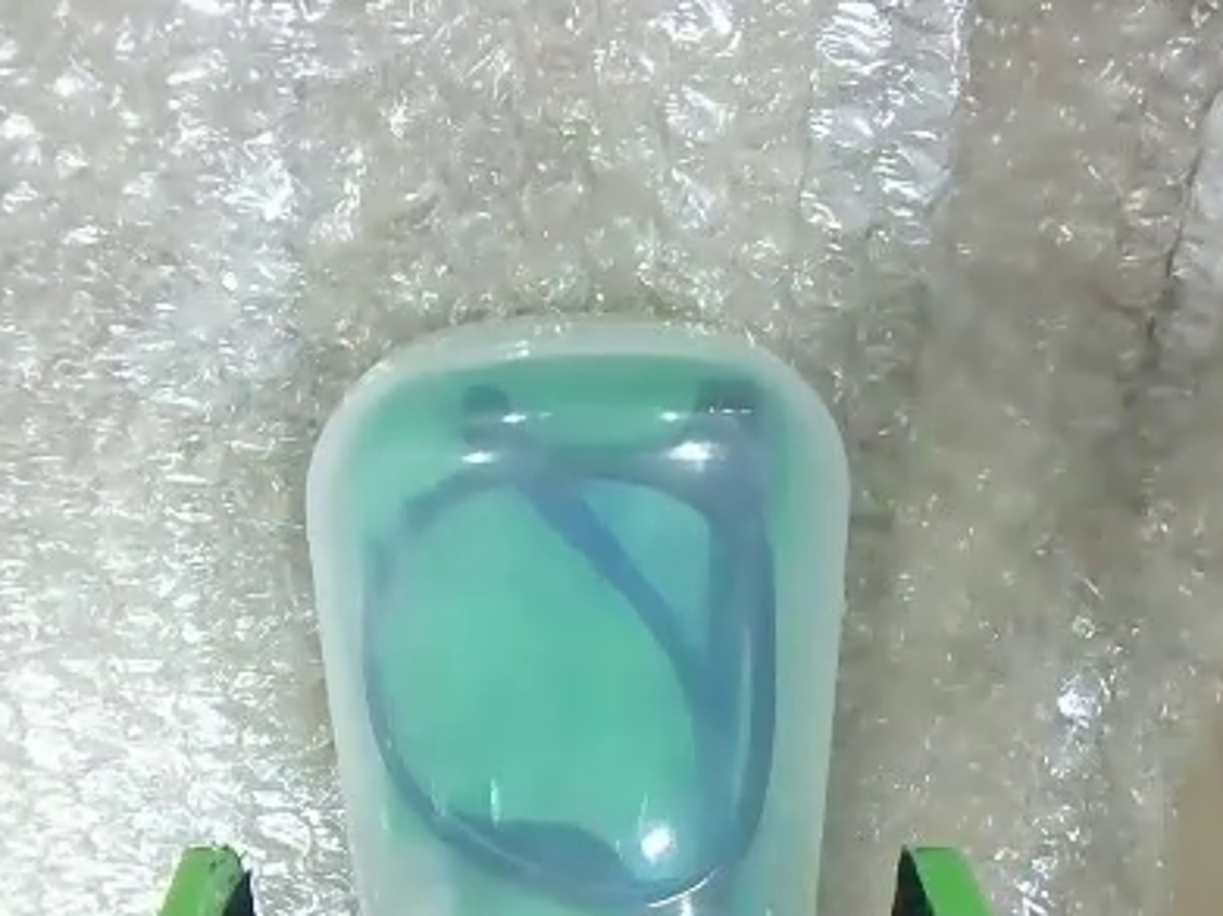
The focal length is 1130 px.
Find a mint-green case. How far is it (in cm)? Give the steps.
Pixel: (577, 851)
Edge pixels: (342, 800), (824, 800)
Size in pixels = 824 - 342 = 482 px
Real size ~ 6.4 cm
Distance from the camera = focal length * real size / size in pixels = 1130 * 6.4 / 482 = 15.0 cm
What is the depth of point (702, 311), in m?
0.14
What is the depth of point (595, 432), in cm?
12.6
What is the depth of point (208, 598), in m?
0.15
